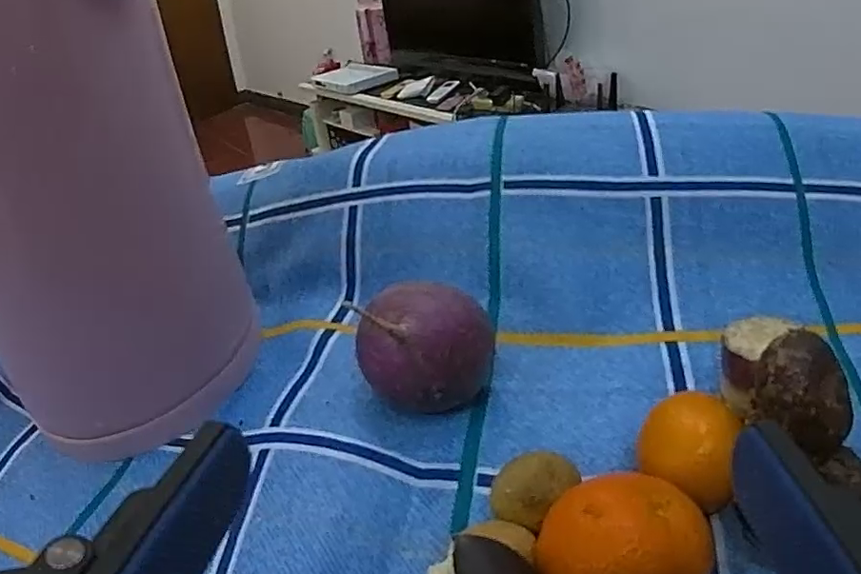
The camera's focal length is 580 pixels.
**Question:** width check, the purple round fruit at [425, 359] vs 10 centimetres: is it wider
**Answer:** No

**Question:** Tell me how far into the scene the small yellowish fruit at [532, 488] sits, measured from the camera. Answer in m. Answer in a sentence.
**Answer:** The small yellowish fruit at [532, 488] is at a depth of 0.160 metres.

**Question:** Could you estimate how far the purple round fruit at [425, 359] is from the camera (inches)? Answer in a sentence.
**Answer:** The camera sees the purple round fruit at [425, 359] at a depth of 7.8 inches.

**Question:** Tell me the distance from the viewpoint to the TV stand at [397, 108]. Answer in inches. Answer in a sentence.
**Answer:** From the viewpoint of this photo, the TV stand at [397, 108] is 70.8 inches away.

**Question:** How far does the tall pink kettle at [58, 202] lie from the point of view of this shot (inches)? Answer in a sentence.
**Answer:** In this image, the depth of the tall pink kettle at [58, 202] is roughly 6.5 inches.

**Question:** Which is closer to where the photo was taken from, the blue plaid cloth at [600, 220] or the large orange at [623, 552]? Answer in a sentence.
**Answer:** Of the blue plaid cloth at [600, 220] and the large orange at [623, 552], the shallower in depth is the large orange.

